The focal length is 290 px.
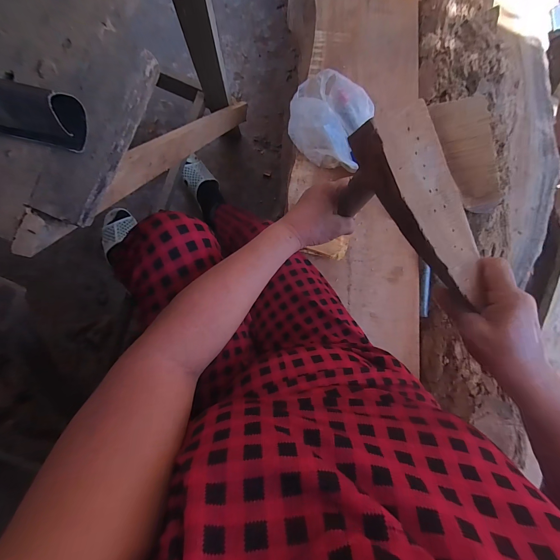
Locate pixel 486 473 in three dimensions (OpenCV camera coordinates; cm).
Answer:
(13.4, 12.6, 18.6)

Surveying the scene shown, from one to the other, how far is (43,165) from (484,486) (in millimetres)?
442

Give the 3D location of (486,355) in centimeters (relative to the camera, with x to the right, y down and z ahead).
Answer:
(19.3, 7.1, 26.7)

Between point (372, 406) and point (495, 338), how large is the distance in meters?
0.133

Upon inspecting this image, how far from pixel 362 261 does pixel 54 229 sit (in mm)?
481

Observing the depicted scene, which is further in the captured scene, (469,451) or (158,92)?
(158,92)

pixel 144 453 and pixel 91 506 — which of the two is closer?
pixel 91 506

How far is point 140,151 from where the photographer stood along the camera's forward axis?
15.86 inches

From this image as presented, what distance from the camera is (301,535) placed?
140 millimetres

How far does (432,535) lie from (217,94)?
0.819 metres

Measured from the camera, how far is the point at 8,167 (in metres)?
0.277

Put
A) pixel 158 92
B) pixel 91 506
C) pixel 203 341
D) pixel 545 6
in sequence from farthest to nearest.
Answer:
pixel 545 6 → pixel 158 92 → pixel 203 341 → pixel 91 506

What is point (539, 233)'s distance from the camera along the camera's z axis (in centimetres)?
64.4

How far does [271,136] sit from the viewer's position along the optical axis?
0.936m

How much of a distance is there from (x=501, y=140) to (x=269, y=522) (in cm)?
81.2

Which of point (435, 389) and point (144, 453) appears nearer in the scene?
point (144, 453)

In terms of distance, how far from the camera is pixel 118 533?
13.7 centimetres

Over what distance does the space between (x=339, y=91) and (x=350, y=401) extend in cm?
57.9

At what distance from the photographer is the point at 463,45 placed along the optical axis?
71.3 centimetres

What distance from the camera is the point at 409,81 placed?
643mm

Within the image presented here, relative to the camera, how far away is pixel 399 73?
2.125ft

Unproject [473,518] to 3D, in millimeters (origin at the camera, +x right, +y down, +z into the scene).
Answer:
(106, 131, 157)

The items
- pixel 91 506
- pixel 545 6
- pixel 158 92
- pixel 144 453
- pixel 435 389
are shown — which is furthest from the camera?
pixel 545 6
